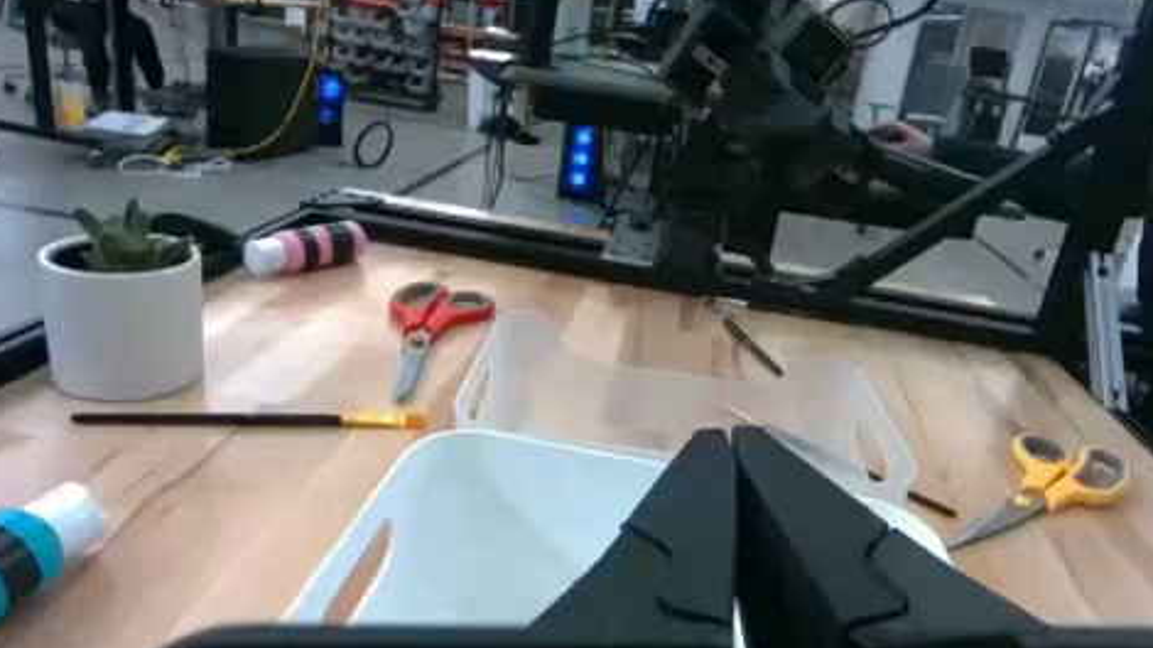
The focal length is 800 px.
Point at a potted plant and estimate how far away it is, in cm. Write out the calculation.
Location: (121, 273)
Endpoints: (121, 217), (121, 398)
Size in the image = 398 − 217 = 181 px
True size ≈ 9.9 cm
Distance from the camera = focal length × true size ÷ size in the image = 800 × 9.9 ÷ 181 = 43.8 cm
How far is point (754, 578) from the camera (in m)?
0.09
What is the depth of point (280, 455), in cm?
41.0
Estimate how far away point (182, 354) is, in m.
0.45
